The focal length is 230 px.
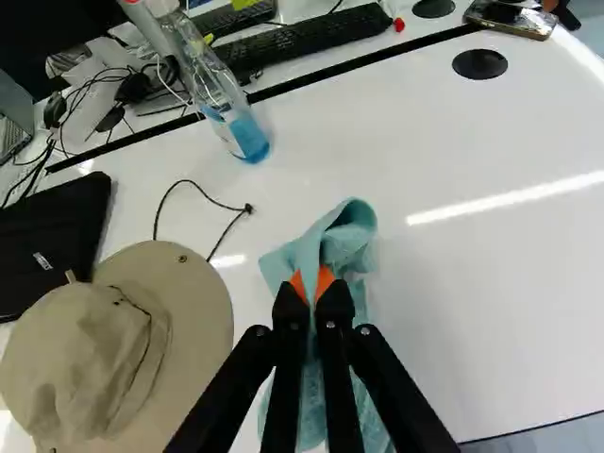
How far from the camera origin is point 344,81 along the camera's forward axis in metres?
0.454

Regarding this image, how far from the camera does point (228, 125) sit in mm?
345

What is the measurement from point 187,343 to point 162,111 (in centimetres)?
53.9

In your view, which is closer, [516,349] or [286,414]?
[286,414]

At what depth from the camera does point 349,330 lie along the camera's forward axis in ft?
0.423

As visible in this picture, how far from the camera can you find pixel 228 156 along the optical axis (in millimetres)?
433

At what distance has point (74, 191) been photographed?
0.421 meters

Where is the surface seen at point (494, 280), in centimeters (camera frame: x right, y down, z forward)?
(21.2, 5.3, 25.7)

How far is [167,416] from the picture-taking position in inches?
9.59

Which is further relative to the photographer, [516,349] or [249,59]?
[249,59]

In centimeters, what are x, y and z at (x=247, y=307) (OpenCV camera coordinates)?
(-8.5, 9.7, 30.3)

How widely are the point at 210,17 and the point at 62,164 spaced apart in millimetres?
590

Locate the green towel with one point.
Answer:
[347,238]

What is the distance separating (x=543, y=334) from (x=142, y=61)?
91.9cm

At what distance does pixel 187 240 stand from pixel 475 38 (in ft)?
2.162

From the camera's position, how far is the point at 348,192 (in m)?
0.346

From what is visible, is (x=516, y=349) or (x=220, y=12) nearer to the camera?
(x=516, y=349)

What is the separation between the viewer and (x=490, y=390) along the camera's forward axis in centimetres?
21.7
